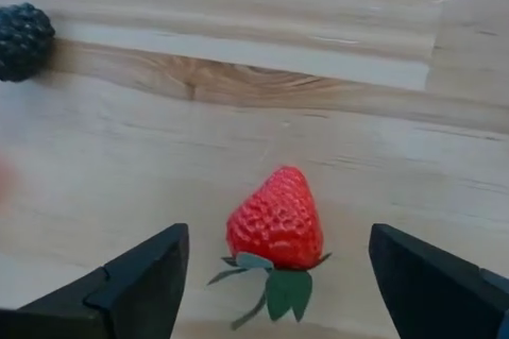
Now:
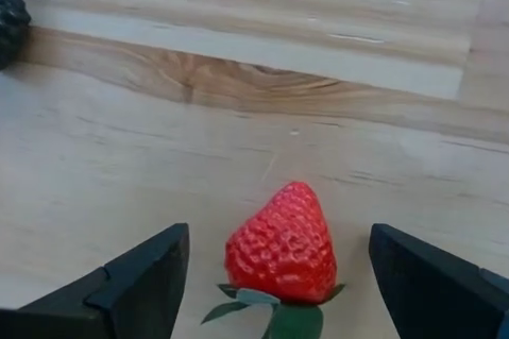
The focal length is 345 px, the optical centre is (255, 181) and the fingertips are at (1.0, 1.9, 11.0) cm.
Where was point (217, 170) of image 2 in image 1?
[218, 159]
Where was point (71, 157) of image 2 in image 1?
[91, 152]
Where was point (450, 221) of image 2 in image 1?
[425, 198]
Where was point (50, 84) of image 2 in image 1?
[71, 88]
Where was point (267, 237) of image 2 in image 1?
[261, 211]
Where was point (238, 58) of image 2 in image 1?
[234, 61]
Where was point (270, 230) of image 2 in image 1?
[263, 205]
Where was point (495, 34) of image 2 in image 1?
[456, 33]
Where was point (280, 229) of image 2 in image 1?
[272, 204]
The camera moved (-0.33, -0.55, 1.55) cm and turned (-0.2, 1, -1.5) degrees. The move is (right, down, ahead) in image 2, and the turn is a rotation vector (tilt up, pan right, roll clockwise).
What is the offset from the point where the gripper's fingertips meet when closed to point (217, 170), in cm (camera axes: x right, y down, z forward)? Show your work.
Same point in image 1: (218, 159)
Lens distortion: small
Without the rotation = (218, 159) rotated by (0.2, -1, 1.5) degrees = (212, 157)
Shift in y = 157 - 170 = -13 px
Pixels from centre = 157 - 181 = -24 px
Depth = (focal length * move down - pixels from centre * move ahead) / shift = (345 * (-0.55) - (-24) * 1.55) / (-13) = (-189.75 - (-37.2)) / (-13) = -152.55 / (-13) = 11.7 cm
Right of the camera = (x - centre x) * depth / focal length = (217 - 255) * 11.7 / 345 = -1.3 cm
Down from the camera = (y - centre y) * depth / focal length = (170 - 181) * 11.7 / 345 = -0.4 cm
From the fingertips = (right, down, depth) - fingertips = (-1.3, -0.4, 11.7) - (1.0, 1.9, 11.0) = (-2.3, -2.3, 0.7) cm
Is that point where the fingertips would close? no
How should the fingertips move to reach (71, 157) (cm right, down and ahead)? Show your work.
Same point in image 1: (91, 152)
Lens distortion: small
Without the rotation = (91, 152) rotated by (0.2, -1, 1.5) degrees = (84, 146)
Shift in x = 84 - 71 = 13 px
Pixels from centre = 84 - 255 = -171 px
Depth = (focal length * move right - pixels from centre * move ahead) / shift = (345 * (-0.33) - (-171) * 1.55) / 13 = (-113.85 - (-265.05)) / 13 = 151.2 / 13 = 11.6 cm
Right of the camera = (x - centre x) * depth / focal length = (71 - 255) * 11.6 / 345 = -6.2 cm
Down from the camera = (y - centre y) * depth / focal length = (157 - 181) * 11.6 / 345 = -0.8 cm
From the fingertips = (right, down, depth) - fingertips = (-6.2, -0.8, 11.6) - (1.0, 1.9, 11.0) = (-7.2, -2.7, 0.6) cm
Is that point where the fingertips would close? no
